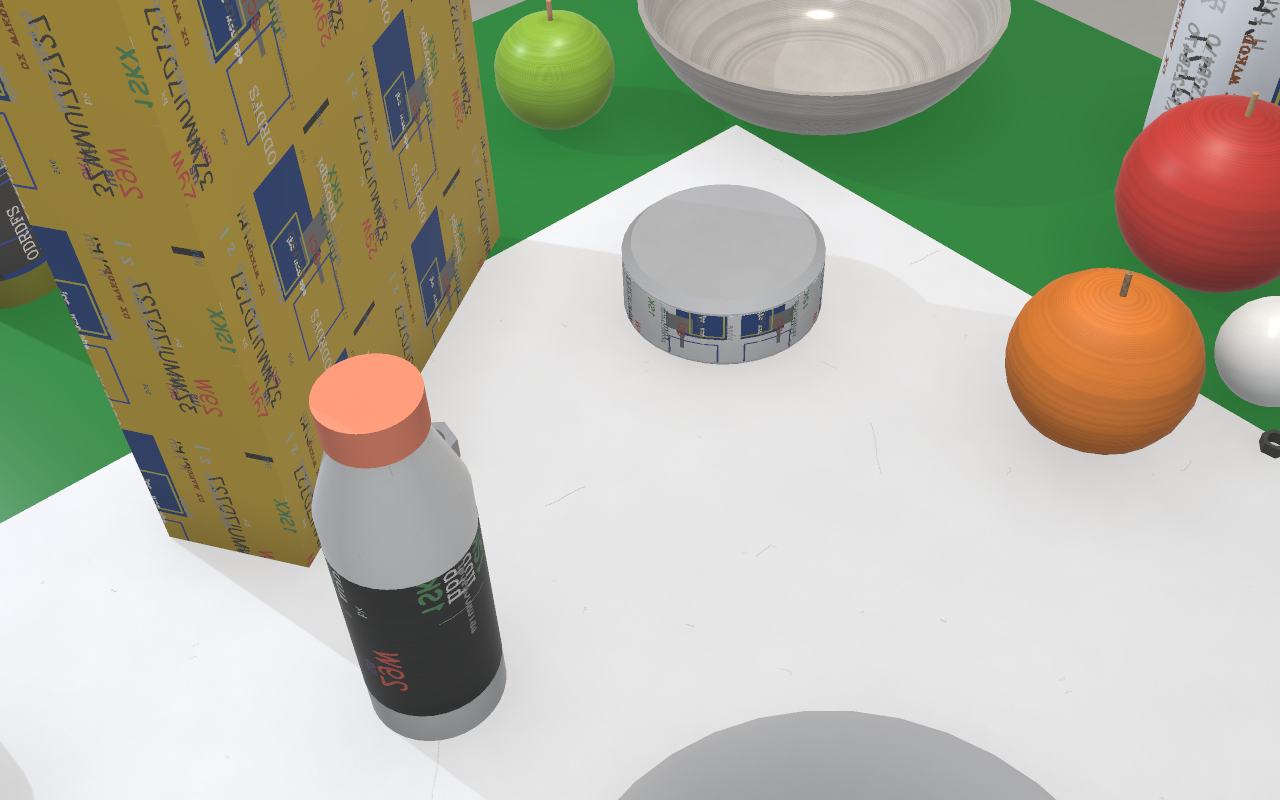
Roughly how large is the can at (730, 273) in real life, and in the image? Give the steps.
Real size ≈ 8.1 cm
Edges: (623, 279), (823, 269)
Size in pixels = √((823 − 623)² + (279 − 269)²) = 200 px
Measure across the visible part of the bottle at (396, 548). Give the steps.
Real size ≈ 4.4 cm
Edges: (329, 569), (479, 523)
Size in pixels = √((479 − 329)² + (569 − 523)²) = 157 px
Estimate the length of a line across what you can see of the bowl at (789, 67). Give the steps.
Real size ≈ 14.3 cm
Edges: (670, 67), (978, 67)
Size in pixels = 978 − 670 = 308 px
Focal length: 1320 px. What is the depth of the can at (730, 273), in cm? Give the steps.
Depth = focal length × real size / size in pixels = 1320 × 8.1 / 200 = 53.5 cm
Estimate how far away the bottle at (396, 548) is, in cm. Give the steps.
Depth = focal length × real size / size in pixels = 1320 × 4.4 / 157 = 37.0 cm
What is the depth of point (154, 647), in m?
0.46
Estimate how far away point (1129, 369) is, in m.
0.46
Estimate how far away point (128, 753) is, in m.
0.43
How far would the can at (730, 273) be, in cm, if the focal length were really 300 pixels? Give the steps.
Depth = focal length × real size / size in pixels = 300 × 8.1 / 200 = 12.2 cm
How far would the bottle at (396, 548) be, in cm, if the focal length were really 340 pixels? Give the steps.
Depth = focal length × real size / size in pixels = 340 × 4.4 / 157 = 9.5 cm
